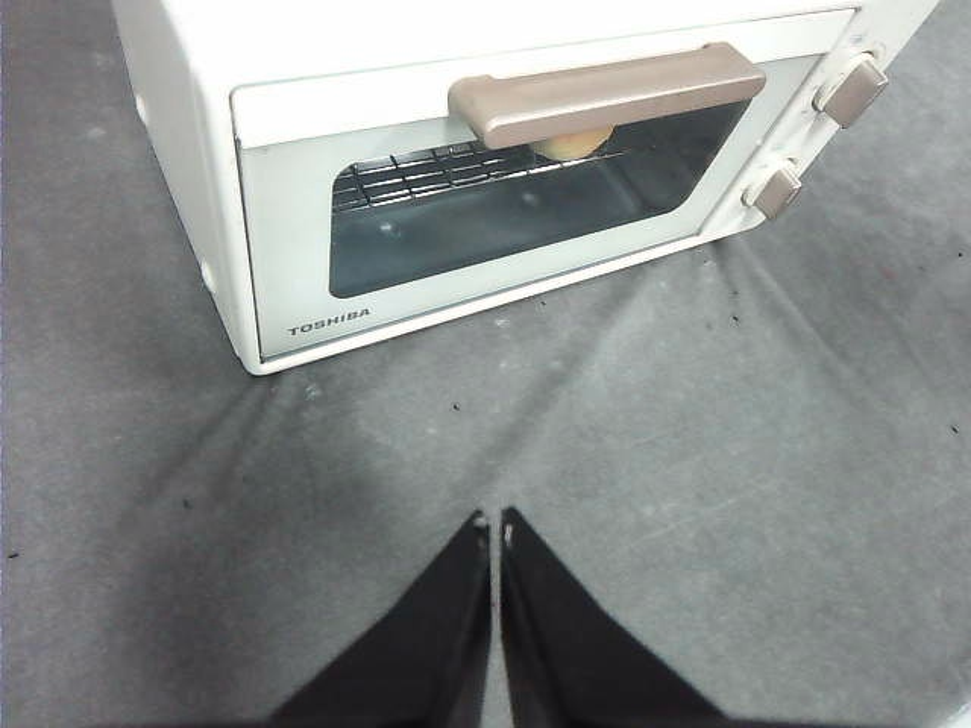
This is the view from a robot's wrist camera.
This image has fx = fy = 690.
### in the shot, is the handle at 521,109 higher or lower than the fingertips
higher

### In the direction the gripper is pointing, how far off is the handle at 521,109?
about 14.1 centimeters

